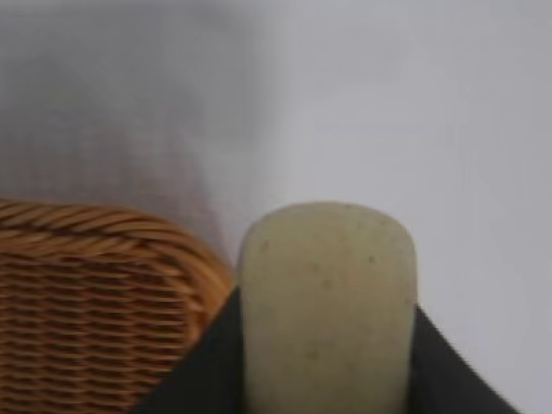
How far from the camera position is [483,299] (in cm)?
29.4

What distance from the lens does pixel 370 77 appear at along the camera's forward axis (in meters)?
0.301

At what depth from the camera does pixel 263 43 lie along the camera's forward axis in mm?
313

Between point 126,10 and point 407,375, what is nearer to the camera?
point 407,375

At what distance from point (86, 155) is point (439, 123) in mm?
167

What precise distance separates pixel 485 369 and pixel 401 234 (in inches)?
2.59

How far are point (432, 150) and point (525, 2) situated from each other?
0.073m

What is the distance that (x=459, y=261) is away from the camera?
29.6 cm

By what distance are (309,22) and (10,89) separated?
0.152 metres

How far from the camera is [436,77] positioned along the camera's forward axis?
29.3cm

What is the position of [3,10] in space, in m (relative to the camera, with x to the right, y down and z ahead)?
(-0.133, -0.096, 0.347)

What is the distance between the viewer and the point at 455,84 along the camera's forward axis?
29.1 cm

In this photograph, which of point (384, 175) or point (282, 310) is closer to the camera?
point (282, 310)

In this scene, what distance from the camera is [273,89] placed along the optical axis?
0.313 m

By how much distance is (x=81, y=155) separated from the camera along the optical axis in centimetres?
34.1

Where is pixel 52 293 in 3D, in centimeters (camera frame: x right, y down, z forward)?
(-10.4, 4.0, 34.2)

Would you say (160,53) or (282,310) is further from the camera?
(160,53)

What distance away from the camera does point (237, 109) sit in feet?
1.045

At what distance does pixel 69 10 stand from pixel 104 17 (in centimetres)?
1.9

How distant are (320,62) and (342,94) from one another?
0.018 meters

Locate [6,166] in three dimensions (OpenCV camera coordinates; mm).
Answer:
(-131, -21, 352)
